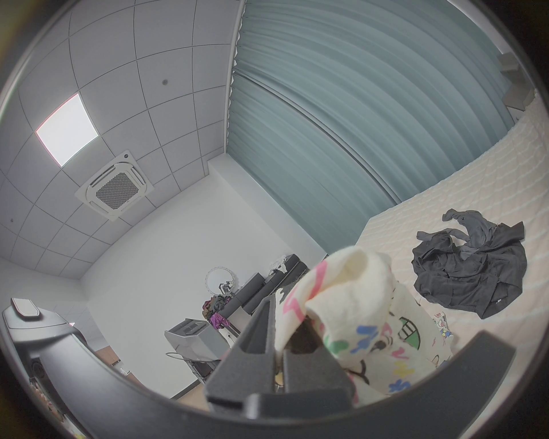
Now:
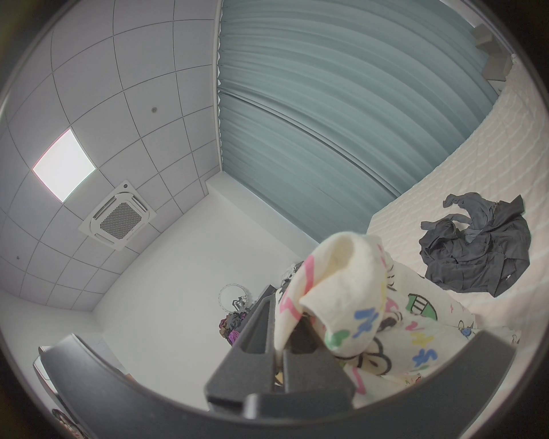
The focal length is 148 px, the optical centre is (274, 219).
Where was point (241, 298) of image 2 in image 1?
[228, 283]
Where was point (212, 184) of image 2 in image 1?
[214, 164]
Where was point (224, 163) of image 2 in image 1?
[228, 145]
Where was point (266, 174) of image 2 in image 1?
[270, 161]
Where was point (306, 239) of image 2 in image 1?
[300, 232]
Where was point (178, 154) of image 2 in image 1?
[183, 129]
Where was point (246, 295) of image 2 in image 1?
[234, 280]
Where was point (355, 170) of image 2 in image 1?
[359, 171]
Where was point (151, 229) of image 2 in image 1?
[146, 203]
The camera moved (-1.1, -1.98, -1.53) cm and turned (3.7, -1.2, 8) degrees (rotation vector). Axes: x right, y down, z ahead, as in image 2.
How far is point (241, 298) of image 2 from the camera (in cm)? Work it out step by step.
Match in image 1: (228, 283)
Lens distortion: too large to triangulate
Depth by eye ≈ 224.1 cm
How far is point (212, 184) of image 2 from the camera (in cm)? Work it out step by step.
Match in image 1: (214, 164)
Lens distortion: small
Corrected for the turn = (214, 164) rotated by (-3.7, 1.2, -8) degrees = (213, 183)
Parallax in x = 213 - 212 = 1 px, too small to triangulate
Depth by eye ≈ 276.4 cm
